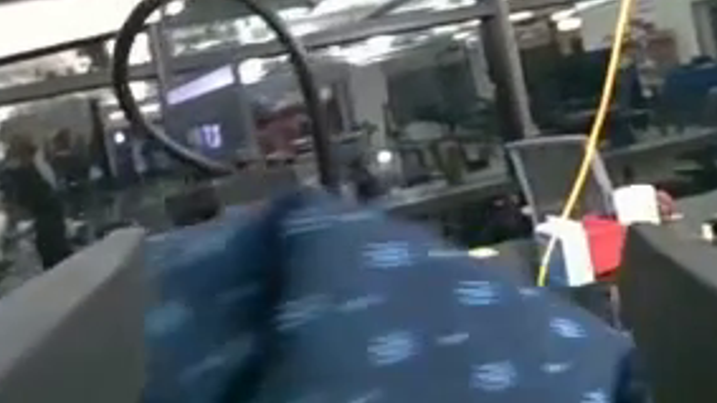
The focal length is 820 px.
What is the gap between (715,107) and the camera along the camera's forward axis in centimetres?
408.1

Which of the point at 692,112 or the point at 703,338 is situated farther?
the point at 692,112

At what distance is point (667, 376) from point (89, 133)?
3.772 metres

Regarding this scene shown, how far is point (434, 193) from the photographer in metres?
3.891

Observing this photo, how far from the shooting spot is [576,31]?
394.5 centimetres

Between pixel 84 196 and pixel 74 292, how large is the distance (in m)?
3.777

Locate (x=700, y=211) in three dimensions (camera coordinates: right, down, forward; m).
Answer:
(1.126, 0.027, 2.774)

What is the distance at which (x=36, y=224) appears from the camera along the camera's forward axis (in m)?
3.639

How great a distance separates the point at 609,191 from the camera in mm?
2610

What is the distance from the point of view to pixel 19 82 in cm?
357.4

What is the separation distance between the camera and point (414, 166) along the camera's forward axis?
12.713 feet

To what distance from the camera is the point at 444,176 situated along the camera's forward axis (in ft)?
12.781

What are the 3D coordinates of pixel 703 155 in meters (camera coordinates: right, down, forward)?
(1.660, -0.228, 4.030)

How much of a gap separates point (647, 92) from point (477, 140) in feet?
2.913

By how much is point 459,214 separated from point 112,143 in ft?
5.356
